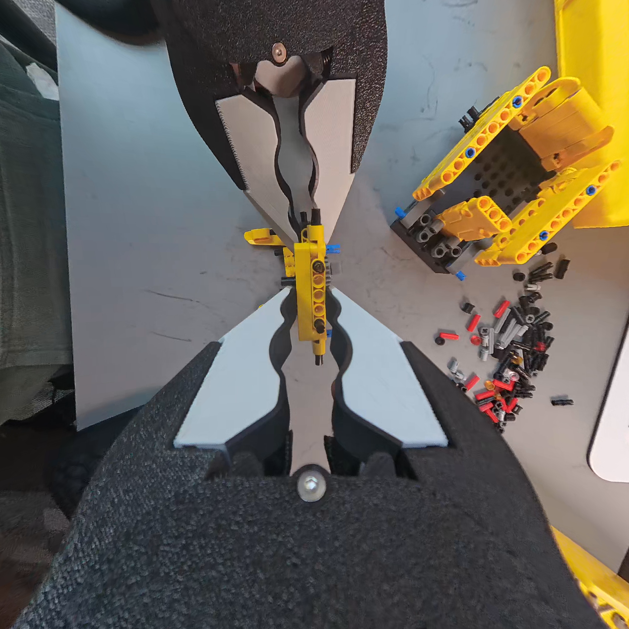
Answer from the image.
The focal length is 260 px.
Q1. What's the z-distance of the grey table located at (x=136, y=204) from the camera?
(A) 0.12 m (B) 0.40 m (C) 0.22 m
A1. C

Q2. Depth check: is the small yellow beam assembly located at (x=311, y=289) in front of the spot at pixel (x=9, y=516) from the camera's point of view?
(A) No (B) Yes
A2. B

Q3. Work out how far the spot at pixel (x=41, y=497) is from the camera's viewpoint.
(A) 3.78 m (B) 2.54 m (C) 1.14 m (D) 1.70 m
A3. C

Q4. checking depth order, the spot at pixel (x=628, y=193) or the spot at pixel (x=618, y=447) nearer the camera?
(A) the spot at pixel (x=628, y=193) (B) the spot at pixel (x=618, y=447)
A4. A

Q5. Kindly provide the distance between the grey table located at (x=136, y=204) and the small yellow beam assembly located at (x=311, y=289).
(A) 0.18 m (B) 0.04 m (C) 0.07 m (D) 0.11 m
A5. A

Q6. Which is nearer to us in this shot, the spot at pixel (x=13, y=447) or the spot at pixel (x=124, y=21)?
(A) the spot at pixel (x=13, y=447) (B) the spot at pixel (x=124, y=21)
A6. B

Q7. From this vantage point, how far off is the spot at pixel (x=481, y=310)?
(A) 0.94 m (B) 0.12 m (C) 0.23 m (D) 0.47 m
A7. C

